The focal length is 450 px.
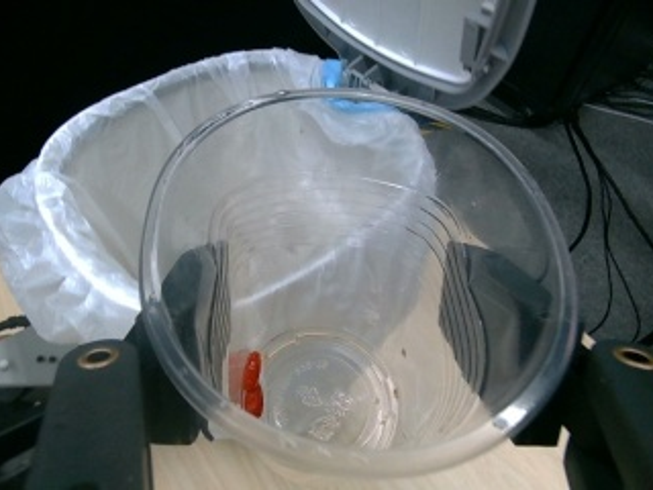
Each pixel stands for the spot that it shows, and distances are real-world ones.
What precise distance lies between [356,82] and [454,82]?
0.07 metres

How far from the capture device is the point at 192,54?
49.73 inches

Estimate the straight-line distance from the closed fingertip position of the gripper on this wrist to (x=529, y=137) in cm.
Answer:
171.5

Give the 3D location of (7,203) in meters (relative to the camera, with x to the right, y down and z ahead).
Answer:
(-0.177, -0.023, 0.234)

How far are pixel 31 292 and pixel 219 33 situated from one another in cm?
122.9

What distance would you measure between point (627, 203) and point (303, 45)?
113.6cm

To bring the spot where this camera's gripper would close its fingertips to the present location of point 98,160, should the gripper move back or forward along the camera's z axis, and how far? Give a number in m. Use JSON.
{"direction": "forward", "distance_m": 0.167}

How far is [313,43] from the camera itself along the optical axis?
1.43m

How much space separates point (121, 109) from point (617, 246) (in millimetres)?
1450

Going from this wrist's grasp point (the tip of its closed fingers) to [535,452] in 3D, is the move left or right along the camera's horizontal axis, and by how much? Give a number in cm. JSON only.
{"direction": "right", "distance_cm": 17.8}

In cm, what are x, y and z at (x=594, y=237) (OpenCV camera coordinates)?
(78.9, -2.1, 135.6)

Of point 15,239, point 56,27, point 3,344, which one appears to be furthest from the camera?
point 56,27

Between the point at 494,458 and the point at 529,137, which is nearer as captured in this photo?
the point at 494,458

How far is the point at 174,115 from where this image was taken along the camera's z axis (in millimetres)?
305

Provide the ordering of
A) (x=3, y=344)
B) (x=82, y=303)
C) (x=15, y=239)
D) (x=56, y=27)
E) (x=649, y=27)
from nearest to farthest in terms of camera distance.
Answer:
(x=82, y=303)
(x=15, y=239)
(x=3, y=344)
(x=56, y=27)
(x=649, y=27)

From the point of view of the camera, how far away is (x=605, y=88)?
1.71 metres

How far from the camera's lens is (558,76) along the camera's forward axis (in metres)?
1.49

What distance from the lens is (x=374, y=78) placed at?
0.932 ft

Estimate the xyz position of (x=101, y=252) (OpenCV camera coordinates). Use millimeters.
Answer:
(-112, 4, 213)

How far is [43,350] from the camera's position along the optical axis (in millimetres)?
278

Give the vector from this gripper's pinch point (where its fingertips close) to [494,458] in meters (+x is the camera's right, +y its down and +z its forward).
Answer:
(0.142, 0.176, 0.274)

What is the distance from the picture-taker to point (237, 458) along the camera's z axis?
371 millimetres

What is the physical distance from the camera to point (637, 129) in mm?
1675

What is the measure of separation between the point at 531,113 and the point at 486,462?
1.53 m

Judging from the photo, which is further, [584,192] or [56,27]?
[584,192]

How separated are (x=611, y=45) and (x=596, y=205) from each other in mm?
506

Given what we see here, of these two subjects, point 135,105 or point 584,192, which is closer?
point 135,105
